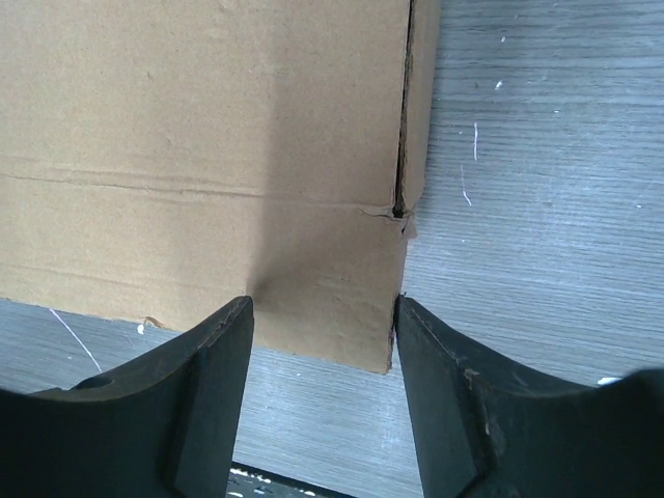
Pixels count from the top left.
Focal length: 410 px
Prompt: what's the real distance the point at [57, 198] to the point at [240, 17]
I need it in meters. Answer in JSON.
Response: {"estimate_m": 0.100}

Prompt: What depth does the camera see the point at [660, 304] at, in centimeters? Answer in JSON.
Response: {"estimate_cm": 19.0}

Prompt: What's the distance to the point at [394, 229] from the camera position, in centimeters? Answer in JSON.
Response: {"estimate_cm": 12.9}

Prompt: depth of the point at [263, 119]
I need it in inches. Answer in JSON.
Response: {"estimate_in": 5.1}

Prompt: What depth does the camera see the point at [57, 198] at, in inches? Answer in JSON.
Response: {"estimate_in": 6.3}

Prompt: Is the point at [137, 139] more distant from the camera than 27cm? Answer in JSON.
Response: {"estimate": false}

